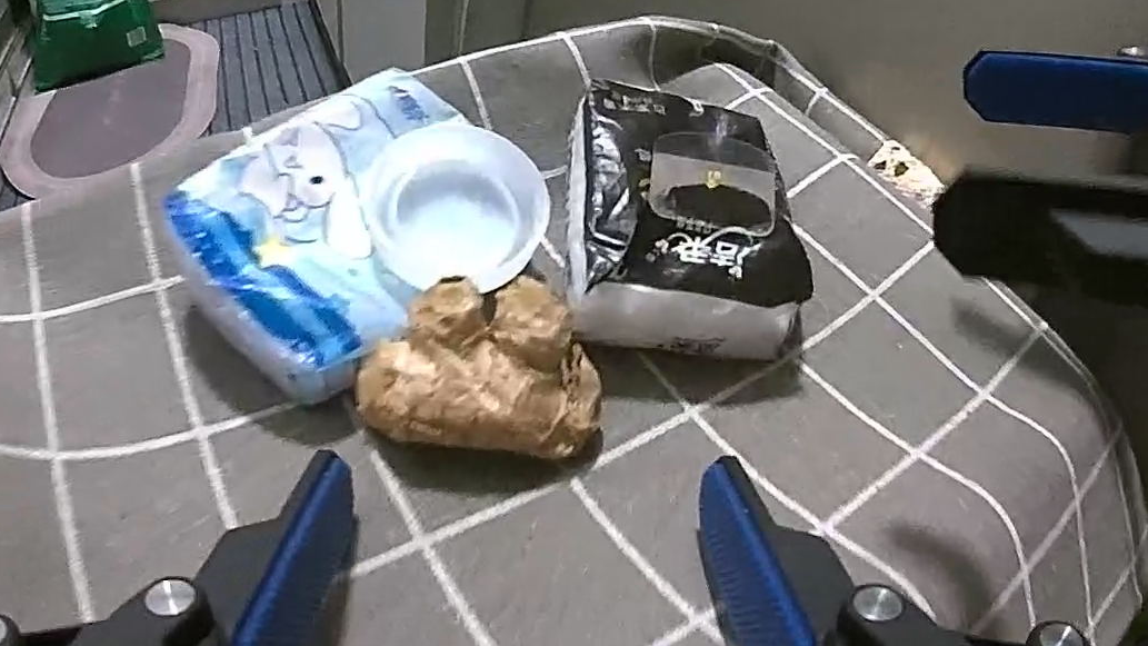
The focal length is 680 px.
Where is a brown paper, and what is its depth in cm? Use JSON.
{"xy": [506, 384], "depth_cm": 12.5}
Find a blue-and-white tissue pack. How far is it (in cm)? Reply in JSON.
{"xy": [271, 238], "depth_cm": 13.8}
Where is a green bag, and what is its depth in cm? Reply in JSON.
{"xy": [92, 12], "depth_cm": 96.0}
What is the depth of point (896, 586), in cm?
10.1
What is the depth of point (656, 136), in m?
0.17
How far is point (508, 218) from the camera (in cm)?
15.7
